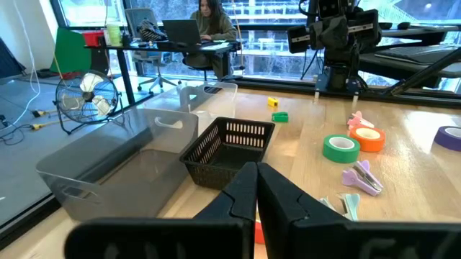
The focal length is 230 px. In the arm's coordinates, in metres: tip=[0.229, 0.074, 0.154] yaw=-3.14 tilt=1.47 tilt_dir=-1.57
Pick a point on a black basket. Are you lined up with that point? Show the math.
Black basket: at (231, 144)
Going straight down, the gripper lands: below the picture
Gap right in the picture ~ -0.013 m
Gap up in the picture ~ 0.316 m
Picture right, in the arm's axes = (cos(yaw), sin(yaw)) = (cos(-3.14), sin(-3.14)) = (-1.000, -0.002)
Picture up, in the arm's axes = (-sin(yaw), cos(yaw)) = (0.002, -1.000)
Move = gap right * picture right + gap up * picture up = -0.013 * (-1.000, -0.002) + 0.316 * (0.002, -1.000) = (0.014, -0.316) m
New position = tip + move = (0.229, 0.074) + (0.014, -0.316) = (0.243, -0.242) m
Distance to move = sqrt(0.014**2 + (-0.316)**2) = 0.316 m
Lined up (within 0.02 m)? 0.316 >= 0.02, so no
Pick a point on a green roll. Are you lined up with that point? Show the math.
Green roll: at (341, 147)
Going straight down, the gripper lands: below the picture
Gap right in the picture ~ 0.186 m
Gap up in the picture ~ 0.279 m
Picture right, in the arm's axes = (cos(yaw), sin(yaw)) = (cos(-3.14), sin(-3.14)) = (-1.000, -0.002)
Picture up, in the arm's axes = (-sin(yaw), cos(yaw)) = (0.002, -1.000)
Move = gap right * picture right + gap up * picture up = 0.186 * (-1.000, -0.002) + 0.279 * (0.002, -1.000) = (-0.185, -0.279) m
New position = tip + move = (0.229, 0.074) + (-0.185, -0.279) = (0.044, -0.205) m
Distance to move = sqrt((-0.185)**2 + (-0.279)**2) = 0.335 m
Lined up (within 0.02 m)? 0.335 >= 0.02, so no
